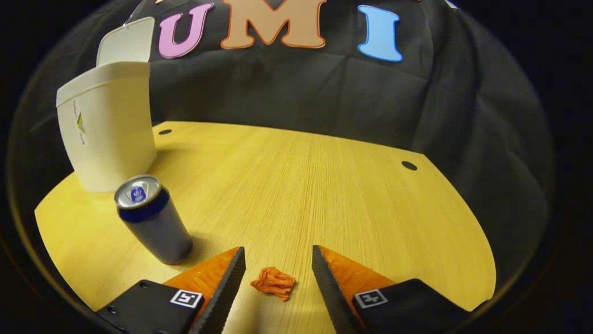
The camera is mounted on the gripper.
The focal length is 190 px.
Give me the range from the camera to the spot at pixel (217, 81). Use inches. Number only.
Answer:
22.0
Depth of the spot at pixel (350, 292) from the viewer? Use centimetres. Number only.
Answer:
7.6
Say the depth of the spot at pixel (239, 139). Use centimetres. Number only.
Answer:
50.5
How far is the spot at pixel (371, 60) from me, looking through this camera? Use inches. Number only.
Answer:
18.8
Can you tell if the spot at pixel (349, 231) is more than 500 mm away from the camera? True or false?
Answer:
False
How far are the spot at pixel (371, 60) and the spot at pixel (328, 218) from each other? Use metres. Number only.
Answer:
0.559
